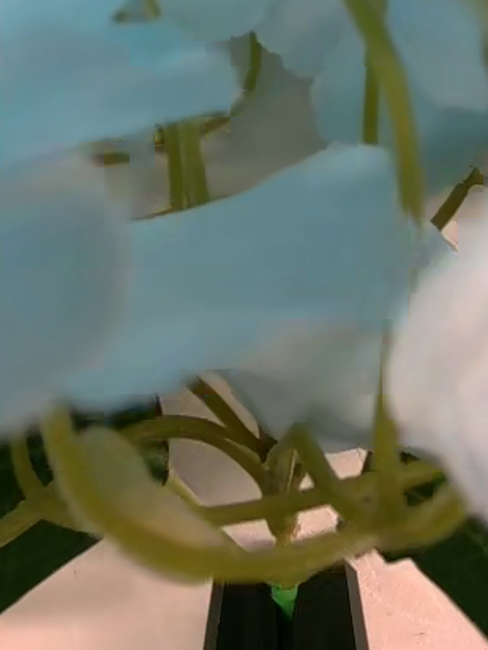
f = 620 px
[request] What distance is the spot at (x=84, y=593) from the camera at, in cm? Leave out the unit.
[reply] 11.6
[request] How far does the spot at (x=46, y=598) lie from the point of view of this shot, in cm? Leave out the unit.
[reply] 11.6
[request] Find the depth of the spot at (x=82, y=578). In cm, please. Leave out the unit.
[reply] 11.5
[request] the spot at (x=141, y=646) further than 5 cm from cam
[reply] Yep
